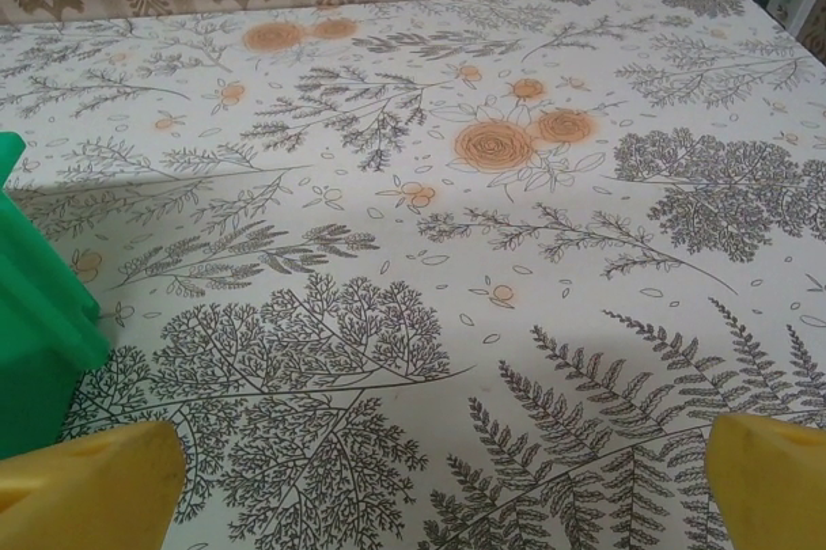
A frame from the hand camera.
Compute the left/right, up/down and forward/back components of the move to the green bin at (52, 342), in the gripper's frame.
left 12.1 centimeters, down 2.6 centimeters, forward 6.7 centimeters
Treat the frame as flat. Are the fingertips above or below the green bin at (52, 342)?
below
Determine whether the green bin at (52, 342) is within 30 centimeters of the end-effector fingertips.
yep
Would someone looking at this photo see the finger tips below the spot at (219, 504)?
nope
